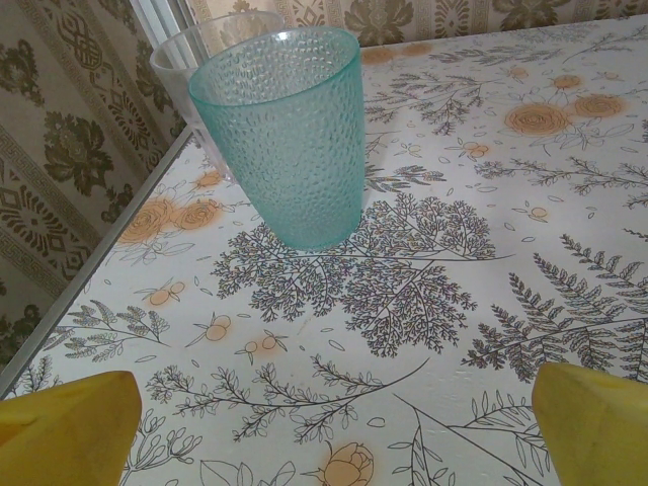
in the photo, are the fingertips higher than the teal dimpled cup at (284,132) no
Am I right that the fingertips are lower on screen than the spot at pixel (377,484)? no
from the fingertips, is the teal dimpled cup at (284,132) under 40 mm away no
